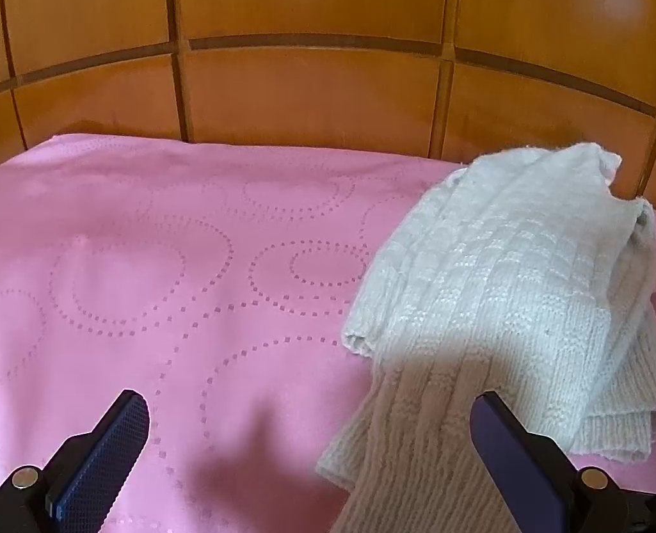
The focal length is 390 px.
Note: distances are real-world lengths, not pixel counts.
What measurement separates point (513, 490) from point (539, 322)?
11.0cm

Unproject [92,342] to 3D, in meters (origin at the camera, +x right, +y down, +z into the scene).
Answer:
(-0.149, 0.047, 0.214)

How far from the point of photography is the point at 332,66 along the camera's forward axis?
0.44 metres

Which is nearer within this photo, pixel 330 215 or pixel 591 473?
pixel 591 473

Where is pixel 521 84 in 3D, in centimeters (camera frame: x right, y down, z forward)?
(24.7, -23.2, 41.8)

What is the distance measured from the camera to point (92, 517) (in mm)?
63

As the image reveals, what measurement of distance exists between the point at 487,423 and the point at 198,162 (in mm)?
441

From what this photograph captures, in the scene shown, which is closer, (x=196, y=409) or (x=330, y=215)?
(x=196, y=409)

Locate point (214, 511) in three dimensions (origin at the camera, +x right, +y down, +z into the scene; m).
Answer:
(-0.049, 0.107, 0.143)

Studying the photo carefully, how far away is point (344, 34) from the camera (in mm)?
408

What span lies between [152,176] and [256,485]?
37.5cm

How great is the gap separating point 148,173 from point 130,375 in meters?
0.30

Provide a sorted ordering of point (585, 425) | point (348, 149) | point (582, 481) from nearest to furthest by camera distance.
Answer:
point (582, 481), point (585, 425), point (348, 149)

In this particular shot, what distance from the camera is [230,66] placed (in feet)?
1.47

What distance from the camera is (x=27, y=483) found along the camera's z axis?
0.05 m

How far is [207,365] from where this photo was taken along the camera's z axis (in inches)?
8.09

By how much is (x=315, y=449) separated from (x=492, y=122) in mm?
457

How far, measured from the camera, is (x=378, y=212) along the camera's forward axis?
346 millimetres

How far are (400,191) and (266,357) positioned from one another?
0.790 ft

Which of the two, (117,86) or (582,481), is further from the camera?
(117,86)

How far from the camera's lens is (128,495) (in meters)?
0.14

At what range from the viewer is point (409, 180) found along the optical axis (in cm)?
42.9

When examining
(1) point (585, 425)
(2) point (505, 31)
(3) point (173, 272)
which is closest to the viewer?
(1) point (585, 425)
